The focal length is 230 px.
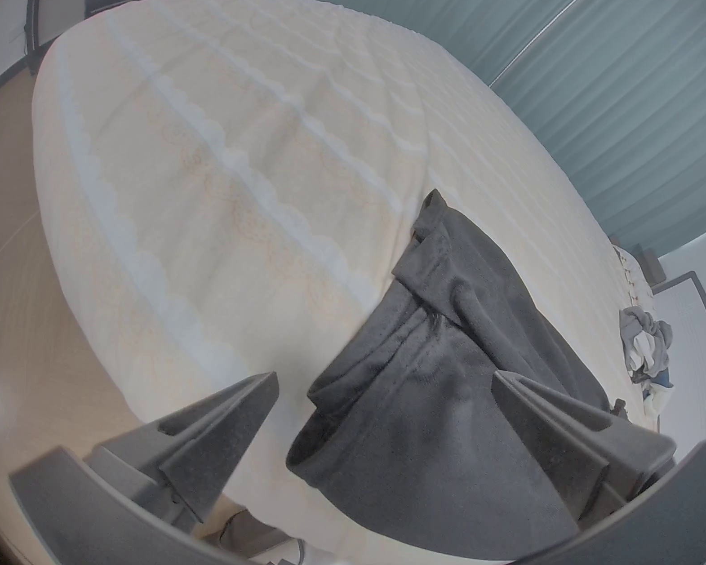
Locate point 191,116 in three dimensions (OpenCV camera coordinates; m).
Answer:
(-0.114, -0.109, 0.120)

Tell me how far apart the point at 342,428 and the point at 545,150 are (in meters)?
1.239

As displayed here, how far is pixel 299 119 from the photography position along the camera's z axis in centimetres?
15.7

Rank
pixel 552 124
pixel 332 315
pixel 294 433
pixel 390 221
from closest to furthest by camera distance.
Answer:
pixel 294 433 < pixel 332 315 < pixel 390 221 < pixel 552 124

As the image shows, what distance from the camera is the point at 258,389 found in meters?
0.082

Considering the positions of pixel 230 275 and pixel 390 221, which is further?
pixel 390 221

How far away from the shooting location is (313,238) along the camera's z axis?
0.131 meters

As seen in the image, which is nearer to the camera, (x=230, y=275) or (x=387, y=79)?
(x=230, y=275)

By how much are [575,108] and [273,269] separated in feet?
5.745

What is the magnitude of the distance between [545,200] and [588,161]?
1.291 metres

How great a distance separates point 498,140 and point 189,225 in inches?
20.72

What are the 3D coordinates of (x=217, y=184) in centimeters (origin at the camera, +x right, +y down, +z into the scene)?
(-7.8, -5.3, 11.6)

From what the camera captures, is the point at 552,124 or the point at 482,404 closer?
the point at 482,404

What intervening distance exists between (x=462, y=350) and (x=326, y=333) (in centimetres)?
8.6

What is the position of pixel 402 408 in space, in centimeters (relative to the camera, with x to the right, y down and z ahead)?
(2.4, 6.6, 11.2)

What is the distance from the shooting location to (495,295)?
15.9 centimetres

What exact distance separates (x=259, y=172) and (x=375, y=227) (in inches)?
3.18

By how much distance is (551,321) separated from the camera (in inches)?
8.24

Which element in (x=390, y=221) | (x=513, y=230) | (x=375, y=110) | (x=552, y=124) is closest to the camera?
(x=390, y=221)

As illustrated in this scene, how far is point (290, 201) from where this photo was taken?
132 millimetres

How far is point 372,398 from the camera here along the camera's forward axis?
0.355 feet

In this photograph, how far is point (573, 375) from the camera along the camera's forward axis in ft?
0.585

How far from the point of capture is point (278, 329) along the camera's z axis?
0.108 meters
